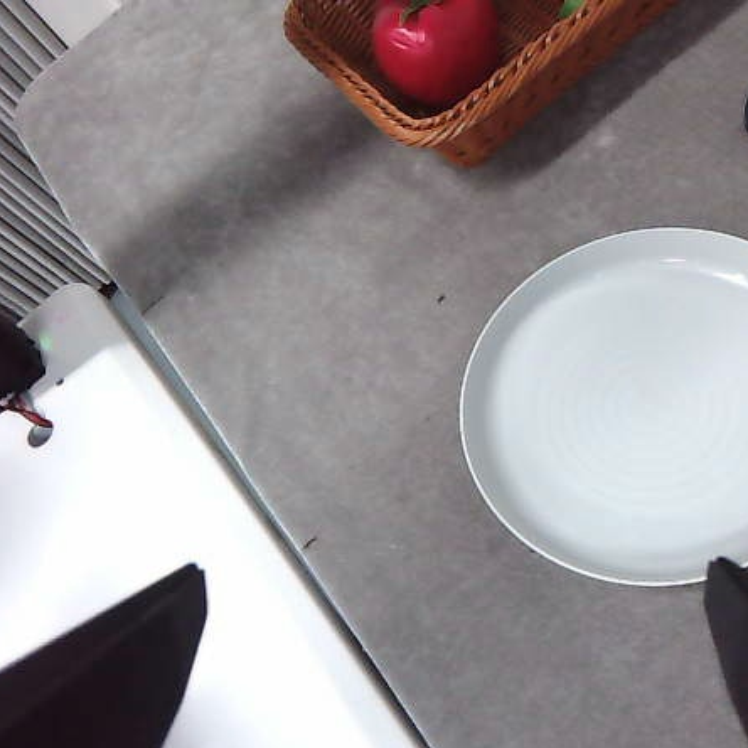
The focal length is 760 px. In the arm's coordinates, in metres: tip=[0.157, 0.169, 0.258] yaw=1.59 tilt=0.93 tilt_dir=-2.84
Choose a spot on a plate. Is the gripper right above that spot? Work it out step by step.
Plate: at (662, 406)
Going straight down, the gripper lands at: (648, 737)
Gap right in the picture ≈ 0.026 m
Gap up in the picture ≈ 0.148 m
Picture right, in the arm's axes = (cos(yaw), sin(yaw)) = (cos(1.59), sin(1.59)) = (-0.019, 1.000)
Picture up, in the arm's axes = (-sin(yaw), cos(yaw)) = (-1.000, -0.019)
Move = gap right * picture right + gap up * picture up = 0.026 * (-0.019, 1.000) + 0.148 * (-1.000, -0.019) = (-0.148, 0.023) m
New position = tip + move = (0.157, 0.169) + (-0.148, 0.023) = (0.009, 0.192) m
Distance to move = sqrt((-0.148)^2 + 0.023^2) = 0.150 m
Lined up (within 0.02 m)? 0.150 >= 0.02, so no
